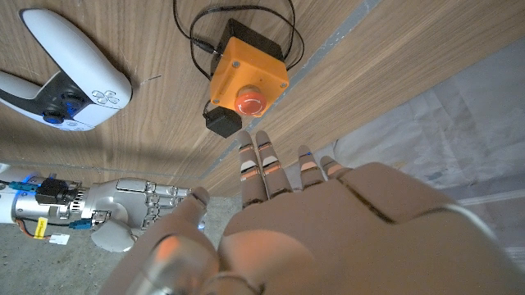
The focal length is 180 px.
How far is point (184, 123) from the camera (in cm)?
37.2
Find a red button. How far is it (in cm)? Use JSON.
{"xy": [250, 102], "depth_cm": 22.4}
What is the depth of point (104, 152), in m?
0.434
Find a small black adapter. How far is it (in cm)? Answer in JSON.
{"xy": [223, 119], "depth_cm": 33.0}
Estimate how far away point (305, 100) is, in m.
0.356
